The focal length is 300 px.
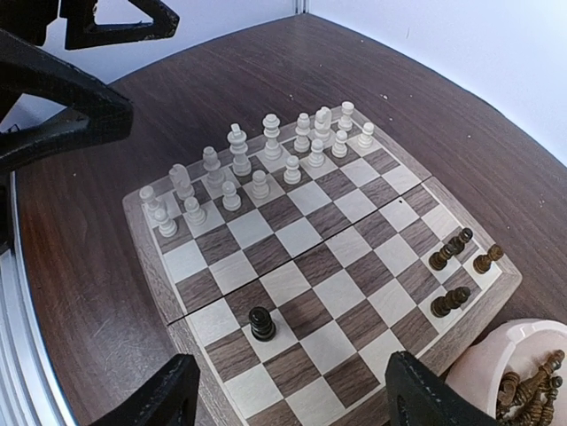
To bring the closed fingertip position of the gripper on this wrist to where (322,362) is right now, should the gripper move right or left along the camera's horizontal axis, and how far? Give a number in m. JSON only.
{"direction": "right", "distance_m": 0.022}

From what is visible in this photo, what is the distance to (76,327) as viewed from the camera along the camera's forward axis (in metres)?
0.217

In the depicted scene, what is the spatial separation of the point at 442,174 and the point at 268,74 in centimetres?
29.8

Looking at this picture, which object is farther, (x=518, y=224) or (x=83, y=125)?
(x=518, y=224)

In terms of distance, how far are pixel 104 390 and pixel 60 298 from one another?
0.345 feet

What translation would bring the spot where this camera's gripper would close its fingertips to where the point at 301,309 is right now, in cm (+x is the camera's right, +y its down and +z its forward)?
(0.9, 1.8, 12.2)

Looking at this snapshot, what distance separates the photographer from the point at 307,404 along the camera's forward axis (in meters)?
0.174

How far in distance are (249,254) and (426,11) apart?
1.802 feet

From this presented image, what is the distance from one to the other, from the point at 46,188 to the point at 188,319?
290 mm

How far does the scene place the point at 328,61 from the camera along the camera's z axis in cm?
47.5

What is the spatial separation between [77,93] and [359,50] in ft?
1.818

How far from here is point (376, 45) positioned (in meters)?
0.531

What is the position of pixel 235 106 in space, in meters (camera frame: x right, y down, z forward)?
(-0.072, -0.141, 0.391)

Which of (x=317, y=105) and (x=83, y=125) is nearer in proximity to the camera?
(x=83, y=125)

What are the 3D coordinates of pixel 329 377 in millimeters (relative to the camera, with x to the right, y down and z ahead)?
(29, 115, 185)

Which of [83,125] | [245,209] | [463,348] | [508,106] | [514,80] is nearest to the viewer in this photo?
[83,125]

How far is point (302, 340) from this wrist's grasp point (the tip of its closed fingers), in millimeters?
115

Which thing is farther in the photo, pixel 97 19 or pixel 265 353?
pixel 97 19

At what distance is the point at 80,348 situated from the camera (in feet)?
0.674

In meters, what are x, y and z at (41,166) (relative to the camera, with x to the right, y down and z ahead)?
(-0.361, -0.065, 0.334)

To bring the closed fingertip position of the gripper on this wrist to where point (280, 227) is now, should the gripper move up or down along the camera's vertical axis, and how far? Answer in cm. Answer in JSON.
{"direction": "up", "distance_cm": 4.0}

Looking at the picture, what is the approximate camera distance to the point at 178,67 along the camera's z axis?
1.536 feet

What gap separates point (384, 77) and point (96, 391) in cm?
56.0

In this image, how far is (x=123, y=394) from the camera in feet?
0.618

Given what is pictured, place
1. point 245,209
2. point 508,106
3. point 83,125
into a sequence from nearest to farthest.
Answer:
point 83,125
point 245,209
point 508,106

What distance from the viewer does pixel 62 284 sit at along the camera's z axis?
0.784 feet

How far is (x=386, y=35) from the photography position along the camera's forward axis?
0.548 metres
